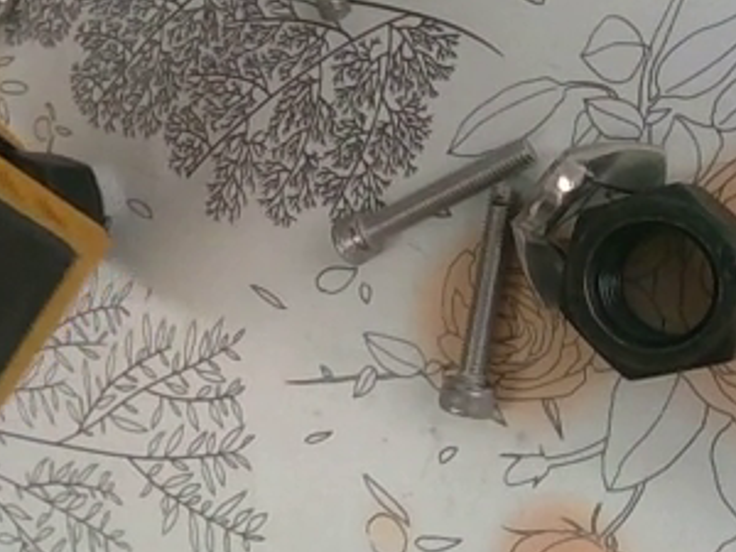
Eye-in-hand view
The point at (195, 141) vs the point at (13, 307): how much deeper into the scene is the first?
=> 1.6 inches
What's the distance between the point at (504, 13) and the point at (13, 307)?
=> 3.5 inches
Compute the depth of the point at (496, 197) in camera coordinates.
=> 5.9 inches
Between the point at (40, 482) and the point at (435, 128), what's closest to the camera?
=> the point at (435, 128)
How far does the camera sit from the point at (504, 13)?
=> 5.9 inches
